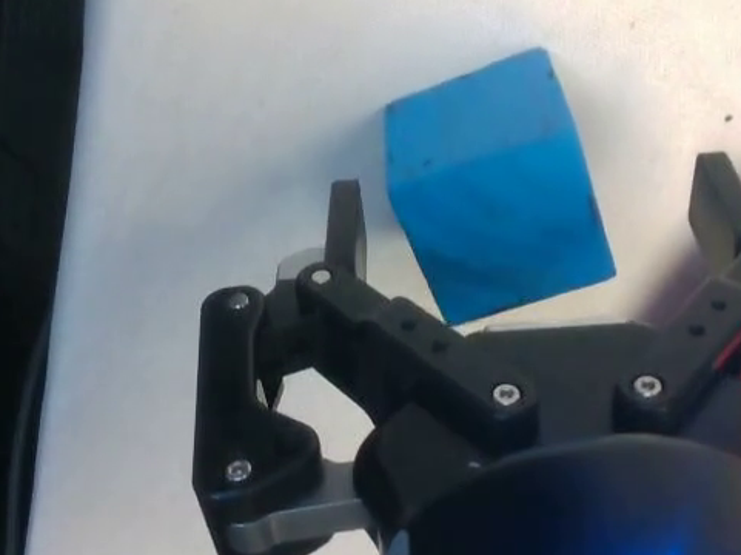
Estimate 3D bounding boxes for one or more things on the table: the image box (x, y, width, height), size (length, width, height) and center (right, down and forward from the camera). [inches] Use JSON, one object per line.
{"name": "blue cube", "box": [385, 49, 230, 275], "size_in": [1.9, 1.9, 2.0], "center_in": [1.4, -1.1, 10.3]}

